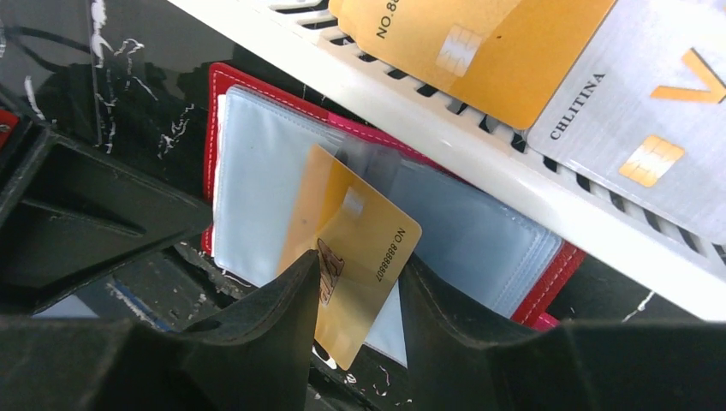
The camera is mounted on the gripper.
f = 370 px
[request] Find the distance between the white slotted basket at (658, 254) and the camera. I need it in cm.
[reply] 8.1 cm
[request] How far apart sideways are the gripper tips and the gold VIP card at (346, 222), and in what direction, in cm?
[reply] left 0.5 cm
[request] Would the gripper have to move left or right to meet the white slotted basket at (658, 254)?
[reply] right
